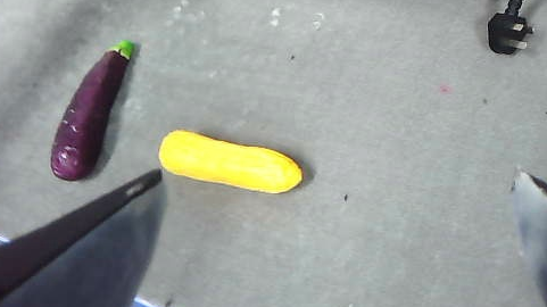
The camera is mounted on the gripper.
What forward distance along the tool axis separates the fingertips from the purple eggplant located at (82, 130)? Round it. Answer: 32 centimetres from the fingertips.
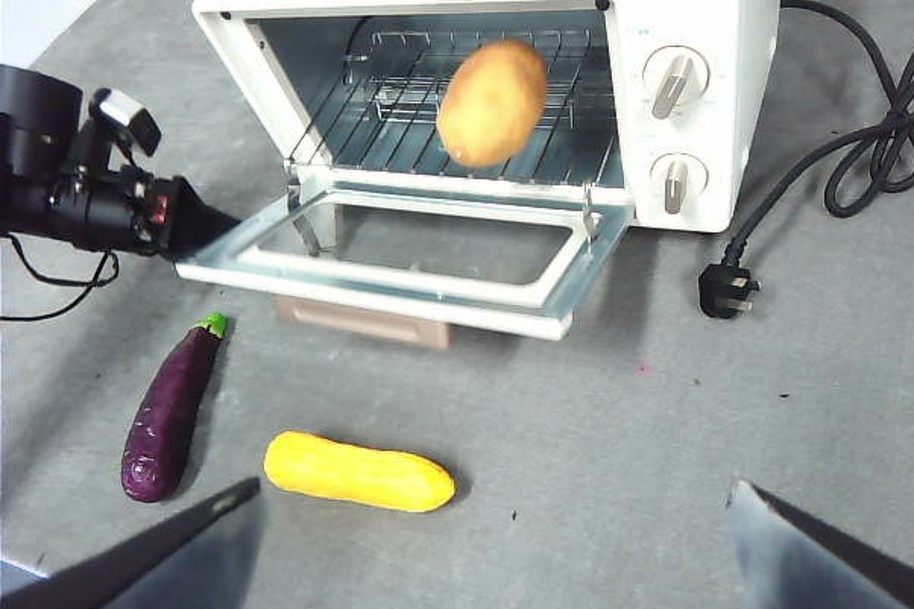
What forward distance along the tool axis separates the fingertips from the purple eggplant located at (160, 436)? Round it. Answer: 32 centimetres from the fingertips.
